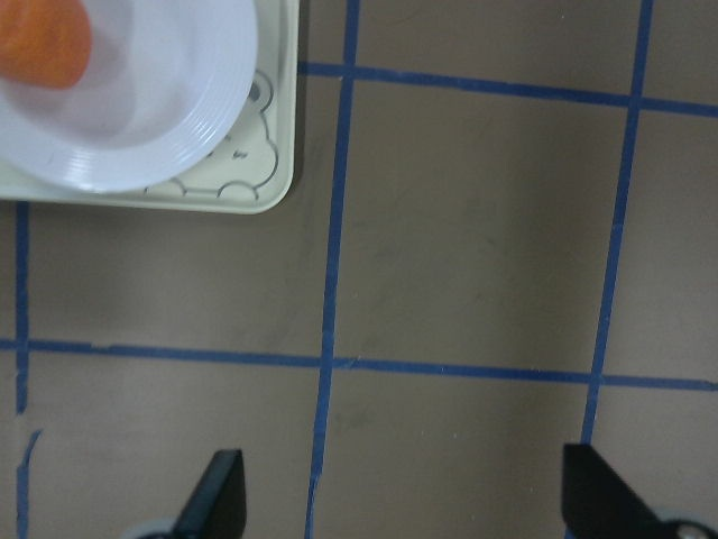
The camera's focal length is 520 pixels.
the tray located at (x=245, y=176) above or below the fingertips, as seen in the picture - above
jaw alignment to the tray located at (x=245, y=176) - 4.1 in left, then 4.0 in up
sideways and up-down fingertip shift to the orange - 8.4 in left, then 7.4 in up
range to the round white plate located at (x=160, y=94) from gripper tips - 13.6 in
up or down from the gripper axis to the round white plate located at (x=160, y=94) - up
